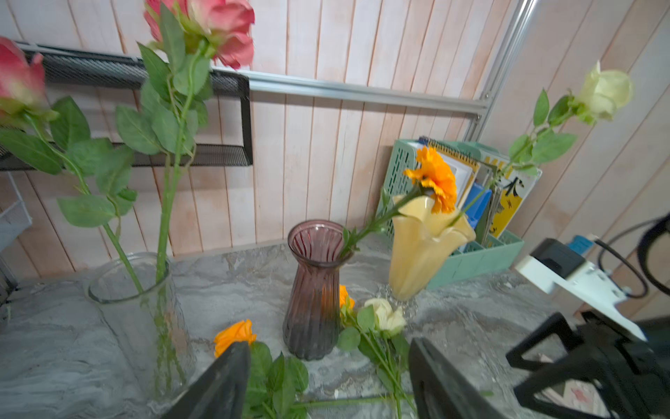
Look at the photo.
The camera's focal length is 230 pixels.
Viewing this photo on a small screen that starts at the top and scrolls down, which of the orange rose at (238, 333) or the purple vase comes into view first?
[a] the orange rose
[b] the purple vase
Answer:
b
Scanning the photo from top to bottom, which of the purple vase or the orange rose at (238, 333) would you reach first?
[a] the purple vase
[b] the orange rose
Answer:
a
